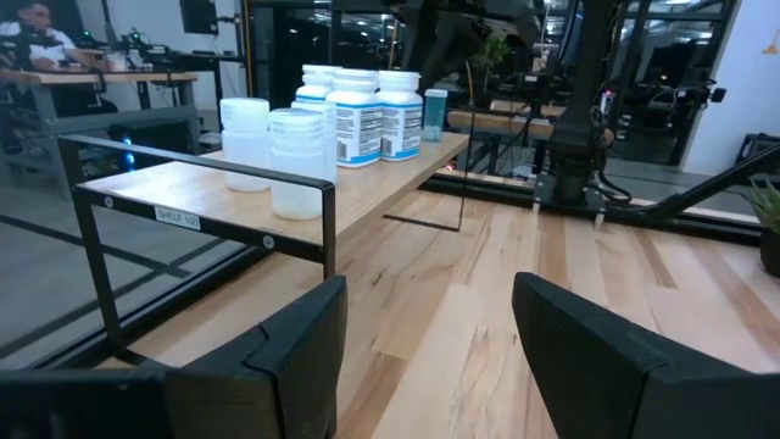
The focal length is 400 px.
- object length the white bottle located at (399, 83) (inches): 3.2
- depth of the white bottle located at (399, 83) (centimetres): 36.9
